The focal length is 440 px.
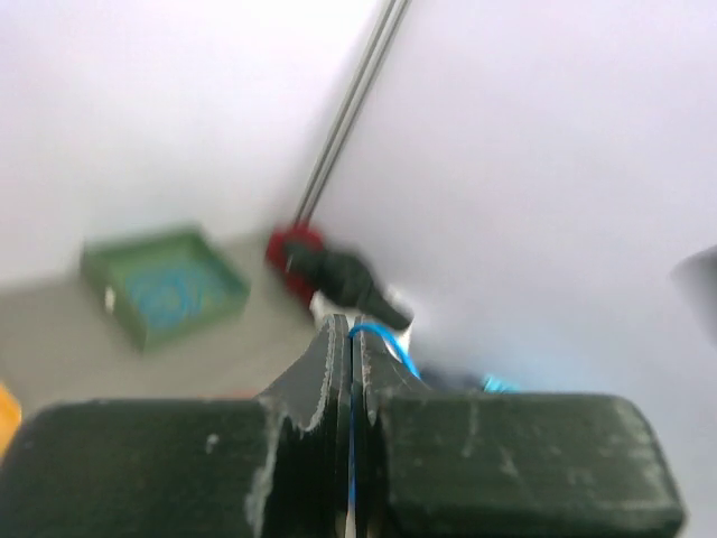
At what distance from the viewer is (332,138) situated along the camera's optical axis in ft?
2.93

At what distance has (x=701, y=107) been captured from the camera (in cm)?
54.4

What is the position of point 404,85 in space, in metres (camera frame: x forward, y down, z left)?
(0.788, -0.333, -0.082)

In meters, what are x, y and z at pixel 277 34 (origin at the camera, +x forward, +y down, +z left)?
(0.650, -0.353, 0.123)

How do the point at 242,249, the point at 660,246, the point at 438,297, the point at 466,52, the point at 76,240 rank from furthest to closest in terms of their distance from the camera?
the point at 242,249, the point at 438,297, the point at 466,52, the point at 76,240, the point at 660,246

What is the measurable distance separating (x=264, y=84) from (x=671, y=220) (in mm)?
627

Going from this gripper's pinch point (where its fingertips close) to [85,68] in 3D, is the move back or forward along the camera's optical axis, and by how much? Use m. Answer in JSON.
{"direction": "forward", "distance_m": 0.356}

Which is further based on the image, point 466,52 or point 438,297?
point 438,297

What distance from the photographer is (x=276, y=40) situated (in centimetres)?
65.8

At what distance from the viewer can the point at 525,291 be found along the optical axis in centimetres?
73.6

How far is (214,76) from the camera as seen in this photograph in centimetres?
62.8

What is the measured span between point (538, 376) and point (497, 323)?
111mm

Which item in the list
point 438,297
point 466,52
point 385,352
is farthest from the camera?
point 438,297

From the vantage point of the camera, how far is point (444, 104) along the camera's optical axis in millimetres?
751

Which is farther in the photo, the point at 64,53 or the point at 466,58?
the point at 466,58

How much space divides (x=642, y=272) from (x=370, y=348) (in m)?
0.65

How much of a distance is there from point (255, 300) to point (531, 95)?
57.4 centimetres

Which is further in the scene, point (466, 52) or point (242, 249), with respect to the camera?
point (242, 249)

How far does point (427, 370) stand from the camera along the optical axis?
0.69 m

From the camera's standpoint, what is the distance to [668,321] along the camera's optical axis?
0.62 meters

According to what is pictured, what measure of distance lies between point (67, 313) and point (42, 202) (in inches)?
6.38

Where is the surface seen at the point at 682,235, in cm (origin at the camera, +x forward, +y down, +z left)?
(58.5, -4.8, -43.4)

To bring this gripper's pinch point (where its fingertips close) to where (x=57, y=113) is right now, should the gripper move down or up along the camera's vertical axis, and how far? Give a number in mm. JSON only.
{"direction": "up", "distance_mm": 206}

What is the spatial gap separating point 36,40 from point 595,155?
70.2cm

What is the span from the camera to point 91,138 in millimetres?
566

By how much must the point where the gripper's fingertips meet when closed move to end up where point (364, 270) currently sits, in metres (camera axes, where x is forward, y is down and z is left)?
(0.637, -0.019, -0.012)

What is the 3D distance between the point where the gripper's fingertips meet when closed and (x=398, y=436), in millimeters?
117
